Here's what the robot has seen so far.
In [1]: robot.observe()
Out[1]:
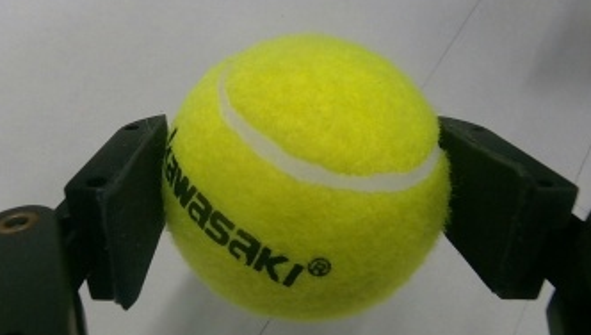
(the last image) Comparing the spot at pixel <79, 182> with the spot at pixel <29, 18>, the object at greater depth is the spot at pixel <29, 18>.
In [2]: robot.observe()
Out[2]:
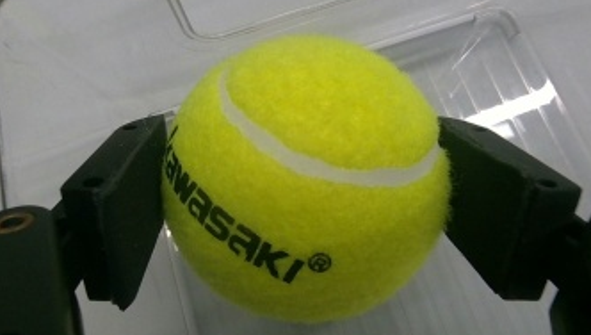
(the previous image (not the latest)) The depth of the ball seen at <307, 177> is seventy-eight millimetres.
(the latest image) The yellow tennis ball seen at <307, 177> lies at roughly seventy-eight millimetres from the camera.
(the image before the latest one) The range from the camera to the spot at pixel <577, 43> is two hundred forty-nine millimetres.
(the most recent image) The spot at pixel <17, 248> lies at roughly sixty-four millimetres from the camera.
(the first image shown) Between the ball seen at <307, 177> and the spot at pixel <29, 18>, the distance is one hundred eighty millimetres.
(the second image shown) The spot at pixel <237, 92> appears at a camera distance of eighty-seven millimetres.
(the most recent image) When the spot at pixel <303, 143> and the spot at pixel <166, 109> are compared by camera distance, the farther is the spot at pixel <166, 109>.
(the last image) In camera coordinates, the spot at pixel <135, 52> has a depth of one hundred fifty-six millimetres.
